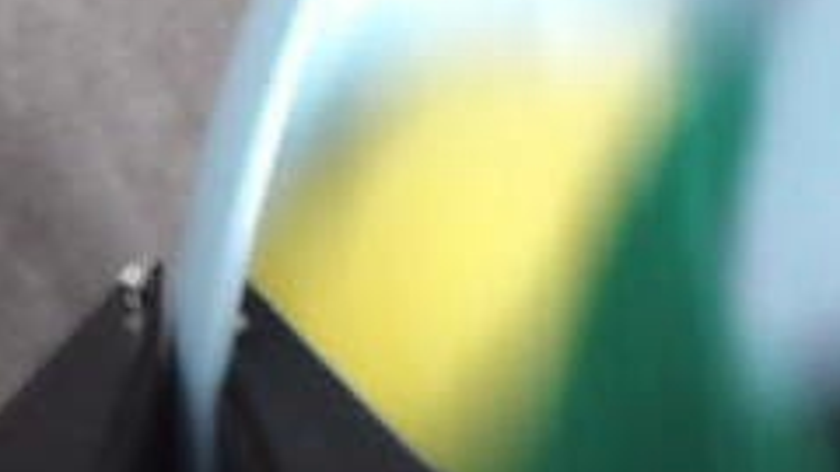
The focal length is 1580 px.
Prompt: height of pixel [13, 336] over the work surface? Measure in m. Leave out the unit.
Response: 0.000

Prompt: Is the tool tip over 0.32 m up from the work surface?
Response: No

